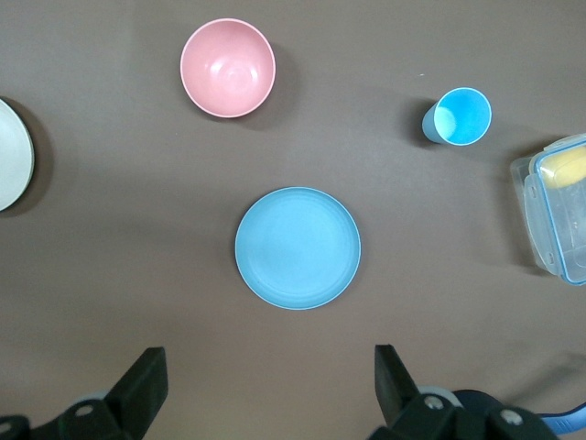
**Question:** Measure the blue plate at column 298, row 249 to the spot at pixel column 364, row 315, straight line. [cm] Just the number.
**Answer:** 16.2

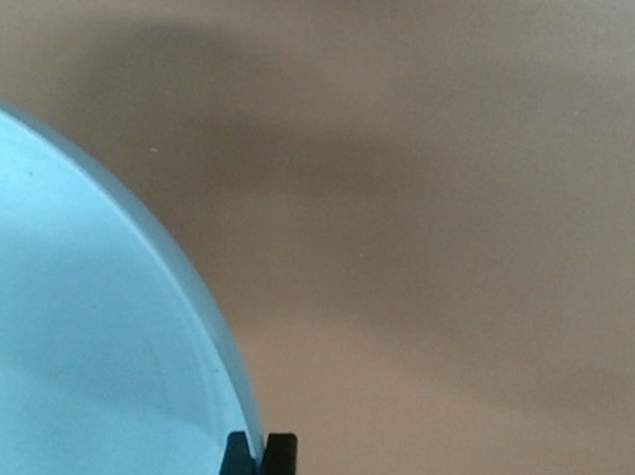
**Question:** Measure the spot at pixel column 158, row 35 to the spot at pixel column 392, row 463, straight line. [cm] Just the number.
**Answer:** 33.7

